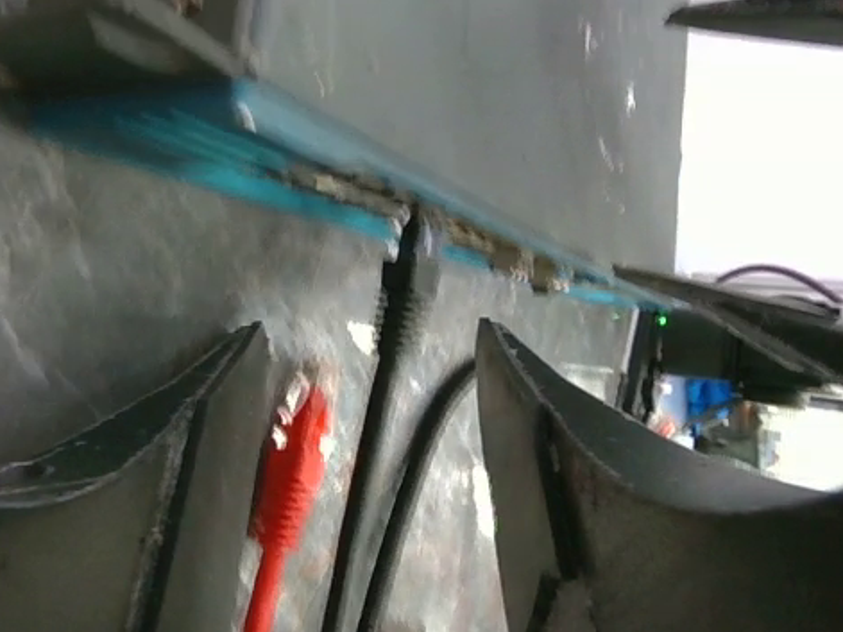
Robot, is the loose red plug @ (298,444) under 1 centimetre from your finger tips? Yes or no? No.
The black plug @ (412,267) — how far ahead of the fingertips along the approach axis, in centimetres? About 1.5 centimetres.
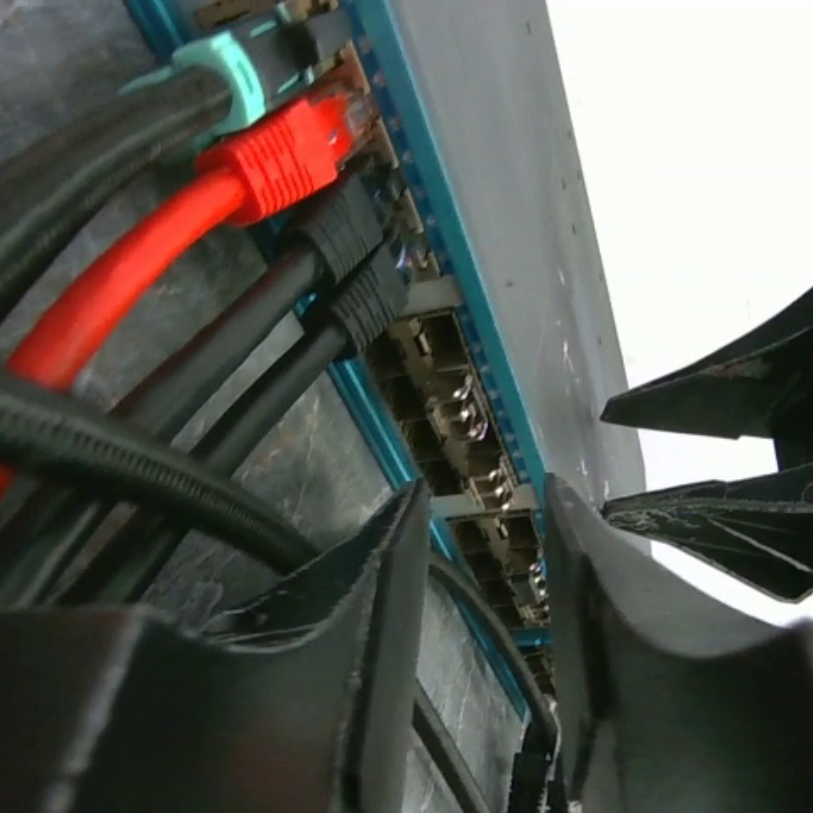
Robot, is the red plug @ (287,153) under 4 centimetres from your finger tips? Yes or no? No.
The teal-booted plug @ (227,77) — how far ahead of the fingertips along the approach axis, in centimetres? About 1.0 centimetres.
